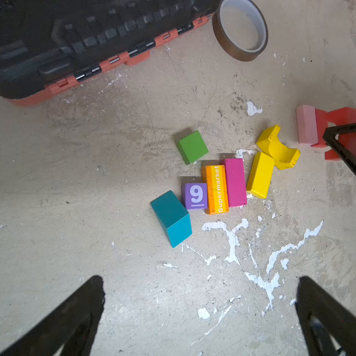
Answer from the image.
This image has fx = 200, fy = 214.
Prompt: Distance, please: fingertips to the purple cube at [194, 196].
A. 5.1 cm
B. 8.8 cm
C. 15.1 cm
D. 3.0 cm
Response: C

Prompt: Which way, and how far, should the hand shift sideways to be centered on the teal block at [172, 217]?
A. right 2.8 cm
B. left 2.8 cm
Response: B

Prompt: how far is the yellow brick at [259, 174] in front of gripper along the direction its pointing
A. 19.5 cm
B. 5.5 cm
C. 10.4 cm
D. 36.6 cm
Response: A

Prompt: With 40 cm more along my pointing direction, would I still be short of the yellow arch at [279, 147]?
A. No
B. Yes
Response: A

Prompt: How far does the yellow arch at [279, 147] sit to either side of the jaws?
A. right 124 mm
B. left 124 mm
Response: A

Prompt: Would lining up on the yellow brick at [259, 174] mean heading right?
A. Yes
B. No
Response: A

